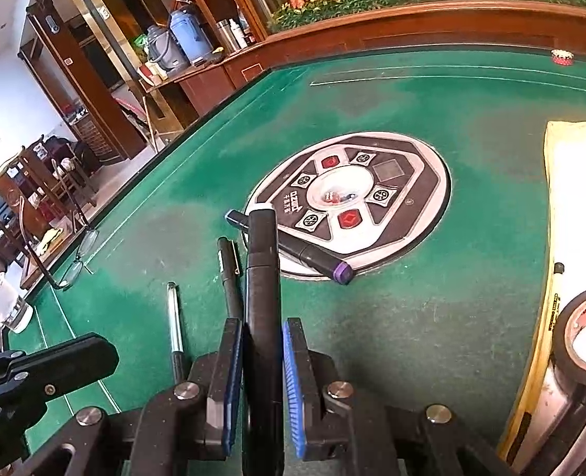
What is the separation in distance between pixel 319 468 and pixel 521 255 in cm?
17.4

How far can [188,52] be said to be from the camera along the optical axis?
155.1 cm

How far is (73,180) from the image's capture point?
2748 mm

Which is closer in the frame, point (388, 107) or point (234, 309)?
point (234, 309)

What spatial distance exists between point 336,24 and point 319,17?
12.4 cm

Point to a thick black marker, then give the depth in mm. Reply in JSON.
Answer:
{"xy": [263, 308], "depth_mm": 123}

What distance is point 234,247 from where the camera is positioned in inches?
11.19

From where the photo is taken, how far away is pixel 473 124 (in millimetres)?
280

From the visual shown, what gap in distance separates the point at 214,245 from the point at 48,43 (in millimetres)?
4079

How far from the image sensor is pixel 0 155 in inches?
122.65

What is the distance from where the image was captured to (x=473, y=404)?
0.418 feet

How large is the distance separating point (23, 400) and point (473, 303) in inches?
8.92

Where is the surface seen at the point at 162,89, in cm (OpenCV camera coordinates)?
(-86.8, -102.5, 190.3)

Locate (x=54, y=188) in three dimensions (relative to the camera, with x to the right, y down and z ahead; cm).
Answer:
(-226.2, -49.5, 243.3)

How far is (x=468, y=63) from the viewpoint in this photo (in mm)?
385

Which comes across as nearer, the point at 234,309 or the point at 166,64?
the point at 234,309

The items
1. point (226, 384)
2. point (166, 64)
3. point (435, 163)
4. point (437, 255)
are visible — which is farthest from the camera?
point (166, 64)

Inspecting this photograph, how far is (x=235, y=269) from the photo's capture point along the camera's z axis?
0.841 feet
